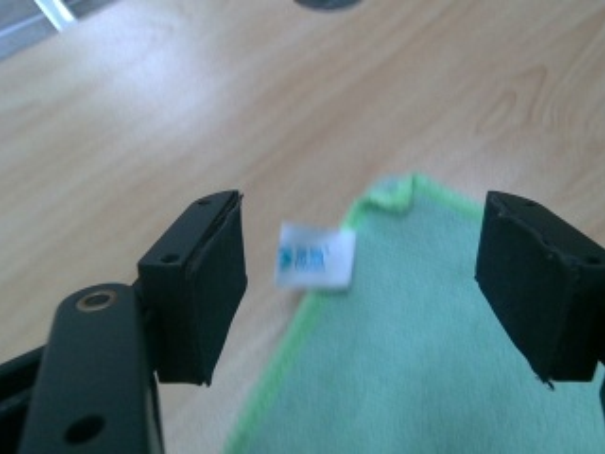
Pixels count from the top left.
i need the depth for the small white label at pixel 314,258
6.4 inches
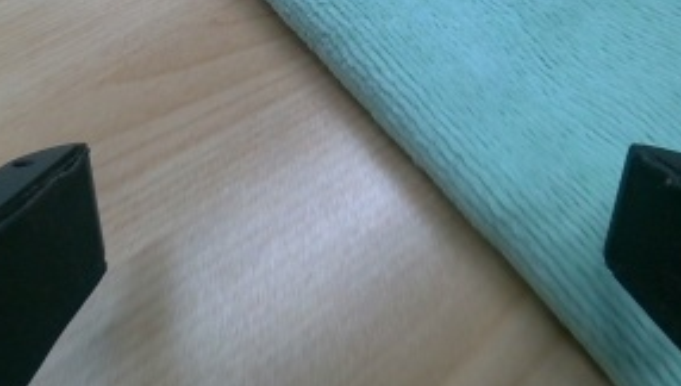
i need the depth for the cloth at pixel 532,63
4.6 inches
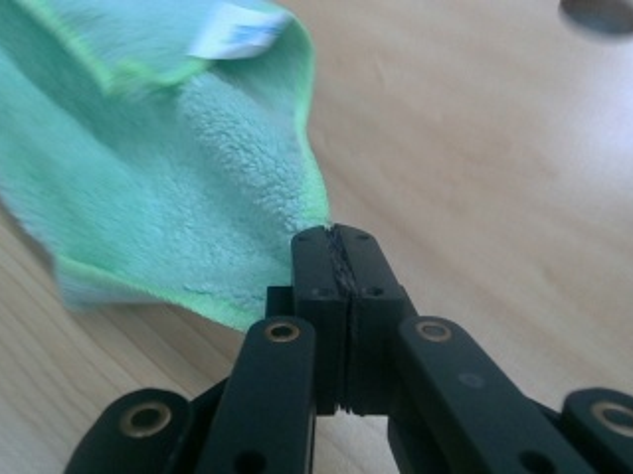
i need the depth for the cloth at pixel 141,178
7.1 inches
